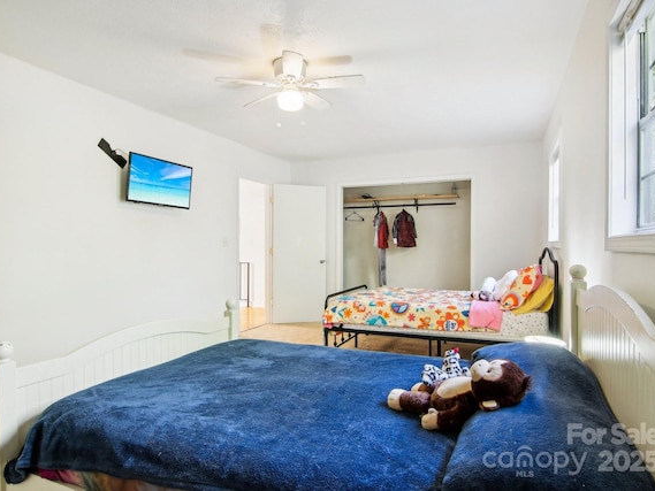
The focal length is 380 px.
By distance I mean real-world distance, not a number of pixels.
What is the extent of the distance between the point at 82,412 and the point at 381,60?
2502mm

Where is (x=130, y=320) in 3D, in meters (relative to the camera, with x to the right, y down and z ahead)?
(-1.74, 0.66, 3.34)

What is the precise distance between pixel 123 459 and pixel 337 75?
102 inches

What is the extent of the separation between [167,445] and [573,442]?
1.07m

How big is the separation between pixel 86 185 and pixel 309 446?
2.84m

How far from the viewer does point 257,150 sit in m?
5.06

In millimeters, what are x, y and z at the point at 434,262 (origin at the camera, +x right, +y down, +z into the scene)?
(1575, 254, 5703)

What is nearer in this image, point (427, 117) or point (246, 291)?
point (427, 117)

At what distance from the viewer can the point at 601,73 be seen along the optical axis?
5.64 feet

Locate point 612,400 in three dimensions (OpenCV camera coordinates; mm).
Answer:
(883, 481, 1212)

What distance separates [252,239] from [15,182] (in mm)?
4285

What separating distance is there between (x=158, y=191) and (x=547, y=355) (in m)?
3.26

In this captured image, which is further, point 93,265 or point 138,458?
point 93,265

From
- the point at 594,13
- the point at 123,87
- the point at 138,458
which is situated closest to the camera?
the point at 138,458

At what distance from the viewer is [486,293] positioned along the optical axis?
3766 millimetres

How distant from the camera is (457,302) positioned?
11.9 ft

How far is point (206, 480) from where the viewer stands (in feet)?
3.47

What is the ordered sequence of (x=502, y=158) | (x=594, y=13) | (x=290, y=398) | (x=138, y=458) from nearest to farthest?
(x=138, y=458) → (x=290, y=398) → (x=594, y=13) → (x=502, y=158)

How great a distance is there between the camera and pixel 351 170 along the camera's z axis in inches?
218

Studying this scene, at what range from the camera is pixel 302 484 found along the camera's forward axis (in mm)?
981

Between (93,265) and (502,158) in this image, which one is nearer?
(93,265)

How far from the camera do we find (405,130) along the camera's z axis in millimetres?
4168

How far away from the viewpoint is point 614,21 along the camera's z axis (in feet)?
4.87
